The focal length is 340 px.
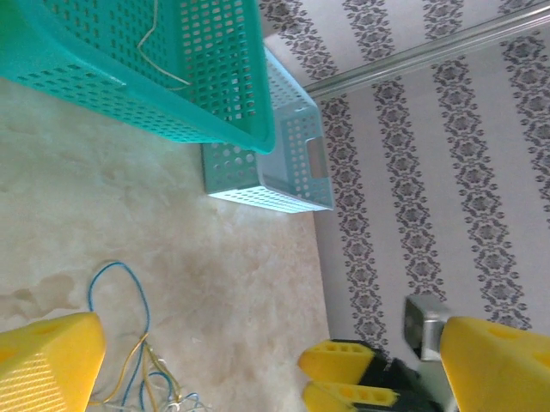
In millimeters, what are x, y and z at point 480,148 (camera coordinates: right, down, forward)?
(445, -126, 705)

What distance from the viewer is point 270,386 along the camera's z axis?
466 mm

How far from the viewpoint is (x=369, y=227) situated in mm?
791

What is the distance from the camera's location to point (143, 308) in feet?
0.978

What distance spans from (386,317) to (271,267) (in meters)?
0.366

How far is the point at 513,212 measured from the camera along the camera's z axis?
0.665 metres

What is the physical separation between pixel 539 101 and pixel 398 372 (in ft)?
2.223

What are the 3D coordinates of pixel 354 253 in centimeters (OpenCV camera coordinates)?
(20.1, 10.6, 79.8)

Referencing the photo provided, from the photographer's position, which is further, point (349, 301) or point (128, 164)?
point (349, 301)

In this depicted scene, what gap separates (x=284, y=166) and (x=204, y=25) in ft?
1.024

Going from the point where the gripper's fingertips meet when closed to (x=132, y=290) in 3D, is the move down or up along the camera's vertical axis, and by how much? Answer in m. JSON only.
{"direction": "down", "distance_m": 0.037}

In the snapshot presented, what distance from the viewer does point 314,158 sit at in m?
0.641

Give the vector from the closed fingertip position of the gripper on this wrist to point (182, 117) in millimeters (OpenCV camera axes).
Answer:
(-60, -97, 136)

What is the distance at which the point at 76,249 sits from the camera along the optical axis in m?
0.253

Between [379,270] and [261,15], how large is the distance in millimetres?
584

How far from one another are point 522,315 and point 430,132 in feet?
1.347

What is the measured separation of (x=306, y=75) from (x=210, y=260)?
599 millimetres

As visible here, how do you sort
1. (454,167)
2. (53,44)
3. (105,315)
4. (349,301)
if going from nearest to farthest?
(53,44), (105,315), (454,167), (349,301)

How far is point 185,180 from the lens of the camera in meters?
0.384

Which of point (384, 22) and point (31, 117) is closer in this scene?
point (31, 117)

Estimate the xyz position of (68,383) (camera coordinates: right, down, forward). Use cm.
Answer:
(-4.8, 4.2, 8.0)

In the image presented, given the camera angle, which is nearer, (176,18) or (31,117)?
(31,117)

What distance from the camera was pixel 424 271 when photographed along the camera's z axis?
0.727 metres

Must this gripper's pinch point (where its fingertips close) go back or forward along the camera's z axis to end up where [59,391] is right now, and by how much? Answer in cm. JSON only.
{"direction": "back", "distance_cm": 1.7}

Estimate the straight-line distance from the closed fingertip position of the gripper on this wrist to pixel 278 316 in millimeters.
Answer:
453

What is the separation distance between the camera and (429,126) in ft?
2.483

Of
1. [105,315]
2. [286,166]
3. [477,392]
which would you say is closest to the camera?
[477,392]
